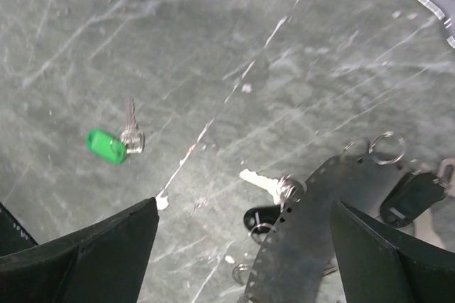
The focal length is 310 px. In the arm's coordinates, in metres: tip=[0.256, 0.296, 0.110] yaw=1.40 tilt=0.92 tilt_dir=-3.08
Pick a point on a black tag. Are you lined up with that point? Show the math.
Black tag: at (419, 191)
Where the gripper would land if it went straight down: (285, 193)
Error right in the picture ≈ 0.093 m
Error up in the picture ≈ 0.005 m
Picture right, in the arm's axes = (cos(yaw), sin(yaw)) = (cos(1.40), sin(1.40)) = (0.170, 0.985)
Picture up, in the arm's axes = (-sin(yaw), cos(yaw)) = (-0.985, 0.170)
Move = error right · picture right + error up · picture up = 0.093 · (0.170, 0.985) + 0.005 · (-0.985, 0.170) = (0.011, 0.092) m
Target = tip + move = (0.256, 0.296) + (0.011, 0.092) = (0.267, 0.388) m
Distance to move = √(0.011² + 0.092²) = 0.093 m
Lined up (within 0.02 m)? 0.093 ≥ 0.02, so no
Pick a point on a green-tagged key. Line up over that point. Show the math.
Green-tagged key: at (105, 145)
Where the gripper would land if it went straight down: (285, 193)
Error right in the picture ≈ -0.169 m
Error up in the picture ≈ 0.043 m
Picture right, in the arm's axes = (cos(yaw), sin(yaw)) = (cos(1.40), sin(1.40)) = (0.170, 0.985)
Picture up, in the arm's axes = (-sin(yaw), cos(yaw)) = (-0.985, 0.170)
Move = error right · picture right + error up · picture up = -0.169 · (0.170, 0.985) + 0.043 · (-0.985, 0.170) = (-0.071, -0.159) m
Target = tip + move = (0.256, 0.296) + (-0.071, -0.159) = (0.185, 0.137) m
Distance to move = √((-0.071)² + (-0.159)²) = 0.174 m
Lined up before the move (within 0.02 m)? 0.174 ≥ 0.02, so no
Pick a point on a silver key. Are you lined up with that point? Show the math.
Silver key: at (132, 138)
Where the gripper would land if it went straight down: (285, 193)
Error right in the picture ≈ -0.142 m
Error up in the picture ≈ 0.049 m
Picture right, in the arm's axes = (cos(yaw), sin(yaw)) = (cos(1.40), sin(1.40)) = (0.170, 0.985)
Picture up, in the arm's axes = (-sin(yaw), cos(yaw)) = (-0.985, 0.170)
Move = error right · picture right + error up · picture up = -0.142 · (0.170, 0.985) + 0.049 · (-0.985, 0.170) = (-0.072, -0.132) m
Target = tip + move = (0.256, 0.296) + (-0.072, -0.132) = (0.184, 0.164) m
Distance to move = √((-0.072)² + (-0.132)²) = 0.150 m
Lined up (within 0.02 m)? 0.150 ≥ 0.02, so no
